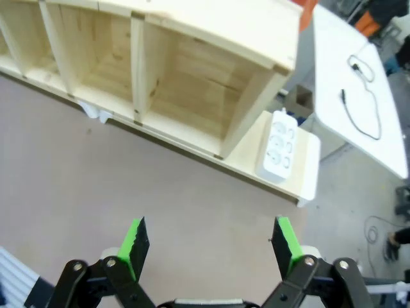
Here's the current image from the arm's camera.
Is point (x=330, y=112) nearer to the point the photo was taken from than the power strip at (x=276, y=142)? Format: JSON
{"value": false}
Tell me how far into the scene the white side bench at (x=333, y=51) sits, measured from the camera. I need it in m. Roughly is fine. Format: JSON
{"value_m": 1.01}
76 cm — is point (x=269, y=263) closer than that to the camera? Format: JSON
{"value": true}
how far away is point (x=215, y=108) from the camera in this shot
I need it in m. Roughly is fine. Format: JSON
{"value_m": 0.54}
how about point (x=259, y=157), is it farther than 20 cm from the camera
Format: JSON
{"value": true}
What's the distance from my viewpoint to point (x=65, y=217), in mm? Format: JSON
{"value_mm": 430}
